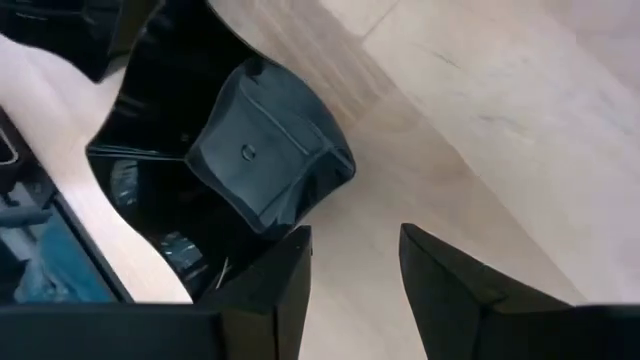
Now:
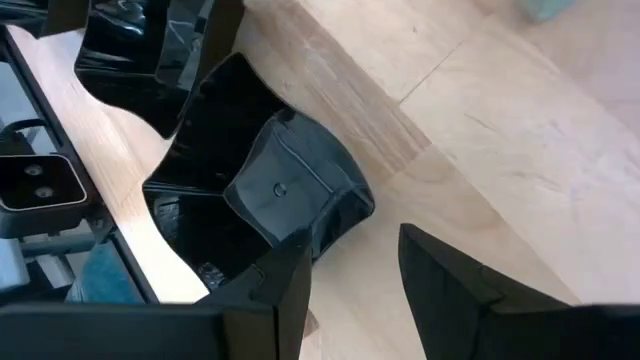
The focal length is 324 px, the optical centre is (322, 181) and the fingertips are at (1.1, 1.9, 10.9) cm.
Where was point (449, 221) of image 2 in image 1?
[416, 173]
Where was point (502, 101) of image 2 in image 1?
[471, 36]
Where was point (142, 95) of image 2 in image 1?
[66, 34]
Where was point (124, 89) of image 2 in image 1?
[43, 27]
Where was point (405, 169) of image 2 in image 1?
[367, 116]
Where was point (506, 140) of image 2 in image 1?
[474, 80]
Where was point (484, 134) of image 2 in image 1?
[451, 74]
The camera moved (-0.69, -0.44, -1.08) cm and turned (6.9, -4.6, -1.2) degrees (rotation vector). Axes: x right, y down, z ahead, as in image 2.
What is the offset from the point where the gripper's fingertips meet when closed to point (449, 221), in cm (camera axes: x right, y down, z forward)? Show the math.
Match in image 1: (416, 173)
Lens distortion: small
Corrected for the turn = (416, 173) rotated by (-6.9, 4.6, 1.2) degrees = (445, 215)
Parallax in y = 215 − 221 = -6 px, too small to triangulate
Estimated depth ≈ 12.1 cm
Right of the camera = (x − centre x) × depth ÷ focal length = (449 − 322) × 12.1 ÷ 324 = 4.7 cm
Down from the camera = (y − centre y) × depth ÷ focal length = (221 − 181) × 12.1 ÷ 324 = 1.5 cm
Offset = (right, down, depth) − fingertips = (4.7, 1.5, 12.1) − (1.1, 1.9, 10.9) = (3.6, -0.4, 1.2) cm
Would closing now pinch that exact spot? maybe
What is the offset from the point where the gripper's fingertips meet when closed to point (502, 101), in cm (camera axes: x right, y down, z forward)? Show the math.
Match in image 1: (471, 36)
Lens distortion: small
Corrected for the turn = (471, 36) rotated by (-6.9, 4.6, 1.2) degrees = (499, 79)
Parallax in y = 79 − 101 = -22 px
Pixels from centre = 79 − 181 = -102 px
Depth = (focal length × move down − pixels from centre × move ahead) ÷ parallax = (324 × (-0.44) − (-102) × (-1.08)) ÷ (-22) = (-142.56 − 110.16) ÷ (-22) = -252.72 ÷ (-22) = 11.5 cm
Right of the camera = (x − centre x) × depth ÷ focal length = (502 − 322) × 11.5 ÷ 324 = 6.4 cm
Down from the camera = (y − centre y) × depth ÷ focal length = (101 − 181) × 11.5 ÷ 324 = -2.8 cm
Offset = (right, down, depth) − fingertips = (6.4, -2.8, 11.5) − (1.1, 1.9, 10.9) = (5.3, -4.7, 0.6) cm
Would closing now pinch that exact spot? no
